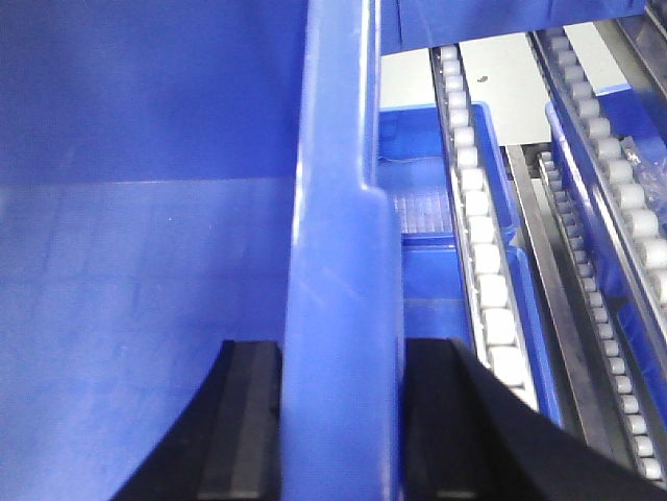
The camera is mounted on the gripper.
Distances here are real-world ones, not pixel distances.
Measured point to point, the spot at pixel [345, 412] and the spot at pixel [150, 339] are 22.5 cm apart.
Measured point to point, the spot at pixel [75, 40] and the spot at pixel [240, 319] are 15.6 cm apart.
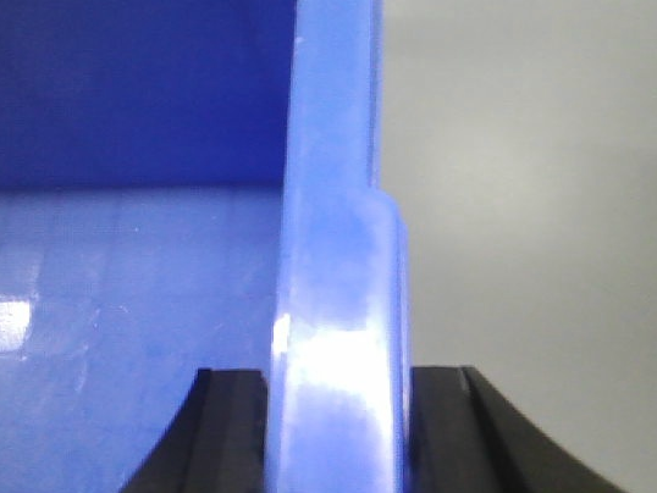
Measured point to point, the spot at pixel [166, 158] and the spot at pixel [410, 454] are 22.6 cm apart.
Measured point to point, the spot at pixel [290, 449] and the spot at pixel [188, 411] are 2.1 cm apart.
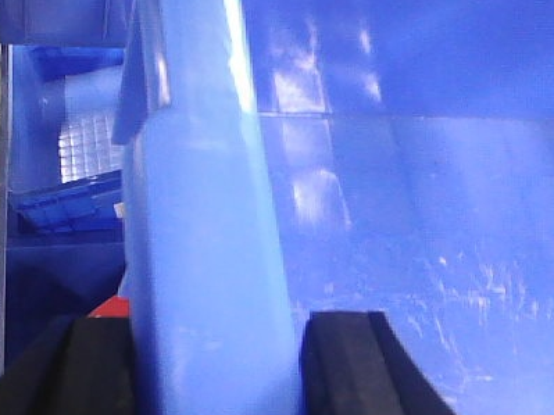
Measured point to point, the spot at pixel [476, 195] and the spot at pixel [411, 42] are 8.4 cm apart.
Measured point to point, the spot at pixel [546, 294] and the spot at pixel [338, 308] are 9.7 cm apart.
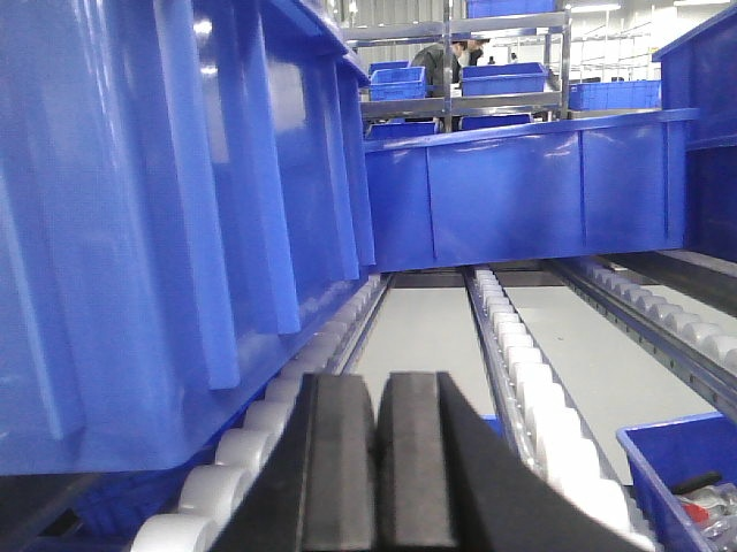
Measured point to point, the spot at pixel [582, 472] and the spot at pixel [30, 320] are 23.0 cm apart.
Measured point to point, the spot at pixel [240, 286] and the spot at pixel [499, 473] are 20.2 cm apart.
